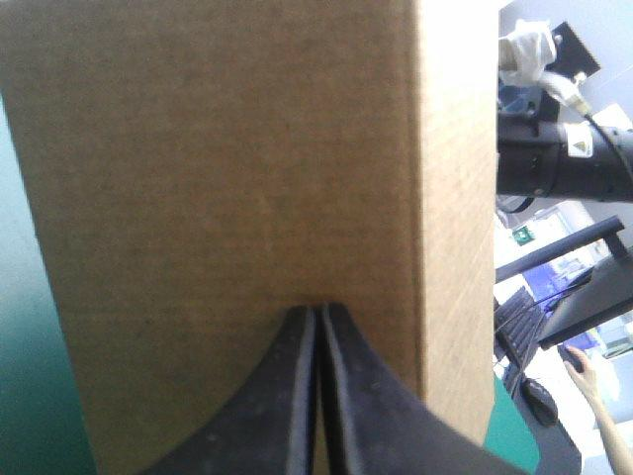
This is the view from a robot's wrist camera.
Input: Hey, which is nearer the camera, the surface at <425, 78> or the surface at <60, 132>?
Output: the surface at <425, 78>
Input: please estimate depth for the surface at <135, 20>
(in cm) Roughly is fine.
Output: about 11 cm
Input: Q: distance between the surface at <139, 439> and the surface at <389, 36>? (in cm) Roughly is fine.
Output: about 13 cm
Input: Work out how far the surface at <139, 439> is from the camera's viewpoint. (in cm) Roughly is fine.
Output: about 15 cm
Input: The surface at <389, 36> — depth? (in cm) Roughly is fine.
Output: about 10 cm
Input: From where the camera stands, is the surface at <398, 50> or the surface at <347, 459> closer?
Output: the surface at <347, 459>
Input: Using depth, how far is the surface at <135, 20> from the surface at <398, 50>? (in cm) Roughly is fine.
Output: about 6 cm
